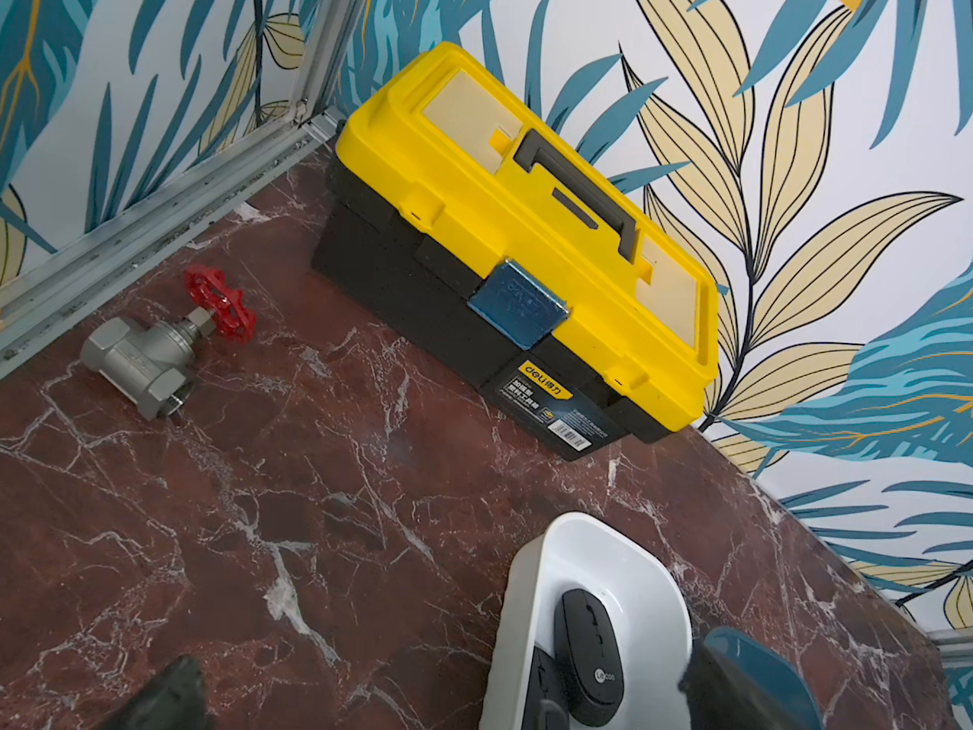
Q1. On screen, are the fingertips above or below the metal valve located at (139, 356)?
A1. below

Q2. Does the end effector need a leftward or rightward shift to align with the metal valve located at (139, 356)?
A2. left

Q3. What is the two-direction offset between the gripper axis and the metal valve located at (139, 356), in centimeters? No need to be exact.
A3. left: 20 centimeters and down: 5 centimeters

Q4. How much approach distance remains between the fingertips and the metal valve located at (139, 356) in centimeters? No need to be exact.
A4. 25 centimeters

